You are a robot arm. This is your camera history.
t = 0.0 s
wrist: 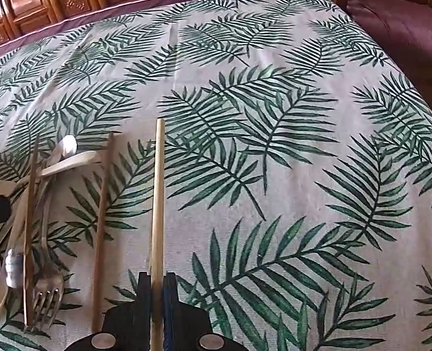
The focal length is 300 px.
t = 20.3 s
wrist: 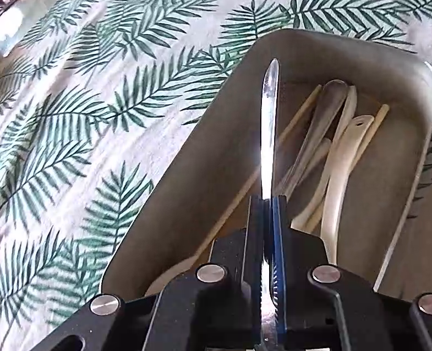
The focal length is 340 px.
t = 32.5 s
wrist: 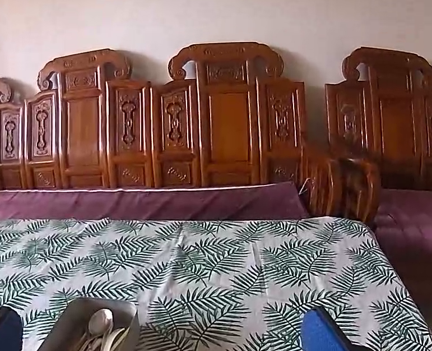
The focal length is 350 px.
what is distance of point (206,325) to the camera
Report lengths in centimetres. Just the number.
54.2
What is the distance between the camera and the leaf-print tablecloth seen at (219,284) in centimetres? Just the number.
65.4
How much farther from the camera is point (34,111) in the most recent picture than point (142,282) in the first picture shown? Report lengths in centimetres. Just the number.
151.7
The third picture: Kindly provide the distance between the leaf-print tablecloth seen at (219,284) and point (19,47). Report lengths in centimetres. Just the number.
169.6
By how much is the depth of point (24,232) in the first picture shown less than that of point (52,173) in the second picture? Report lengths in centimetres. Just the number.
8.9
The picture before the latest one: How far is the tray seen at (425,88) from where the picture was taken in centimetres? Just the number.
16.3
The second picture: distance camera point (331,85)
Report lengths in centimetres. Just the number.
22.2
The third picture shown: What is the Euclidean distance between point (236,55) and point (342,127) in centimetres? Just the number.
57.4
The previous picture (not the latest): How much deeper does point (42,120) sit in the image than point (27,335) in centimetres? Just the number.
11.1
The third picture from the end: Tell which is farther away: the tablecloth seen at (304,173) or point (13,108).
point (13,108)
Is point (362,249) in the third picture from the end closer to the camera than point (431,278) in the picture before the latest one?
nope
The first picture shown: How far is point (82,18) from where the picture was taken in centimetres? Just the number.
102.0
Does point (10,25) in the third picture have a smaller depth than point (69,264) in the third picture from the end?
nope
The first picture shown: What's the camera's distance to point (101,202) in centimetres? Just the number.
22.3
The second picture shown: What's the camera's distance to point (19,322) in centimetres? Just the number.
23.6
